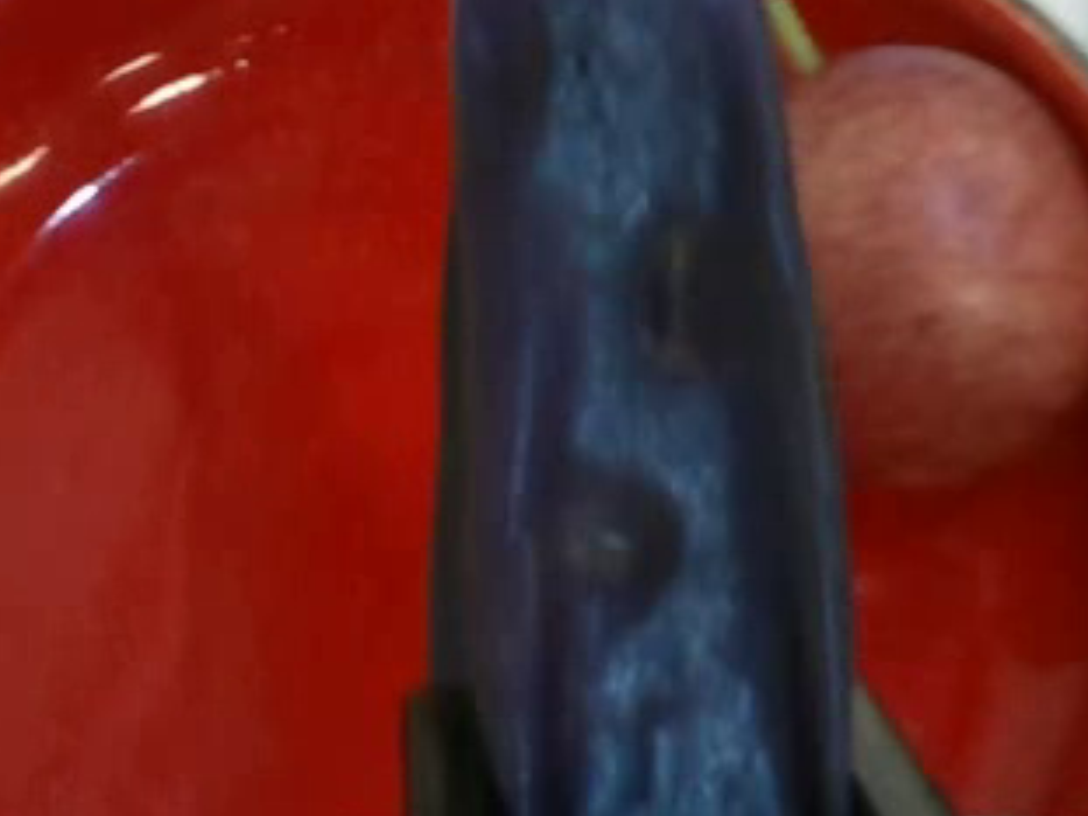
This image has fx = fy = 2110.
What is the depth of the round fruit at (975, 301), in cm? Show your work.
True size ≈ 6.2 cm
Endpoints: (928, 47), (1005, 460)
Apparent size = √((1005 - 928)² + (460 - 47)²) = 420 px
Distance from the camera = focal length × true size / apparent size = 2110 × 6.2 / 420 = 31.1 cm
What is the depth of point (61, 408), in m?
0.360
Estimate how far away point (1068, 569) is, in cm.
32.6
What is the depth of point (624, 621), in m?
0.153
